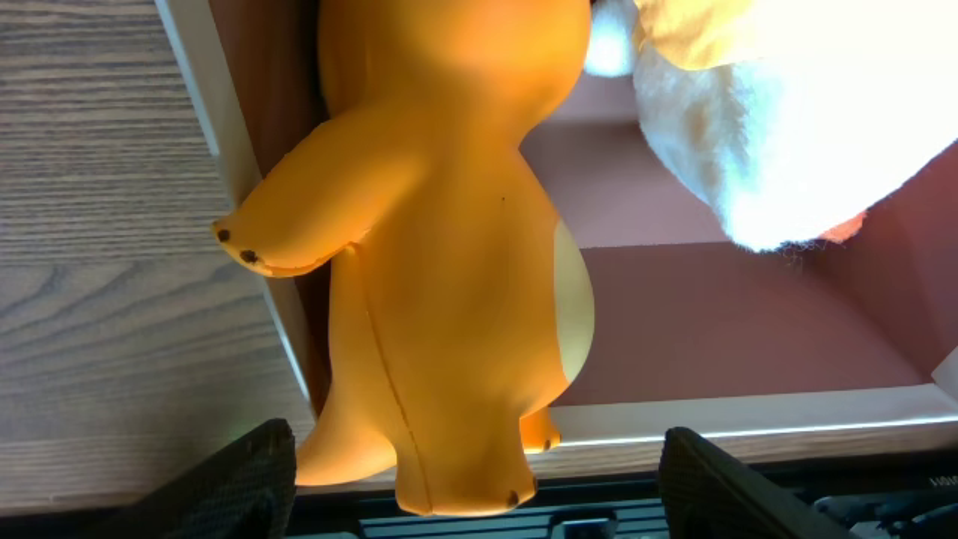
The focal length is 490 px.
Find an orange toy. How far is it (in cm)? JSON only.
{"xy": [434, 270], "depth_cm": 8.9}
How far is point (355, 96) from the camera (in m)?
0.104
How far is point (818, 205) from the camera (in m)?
0.105
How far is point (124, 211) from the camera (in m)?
0.186
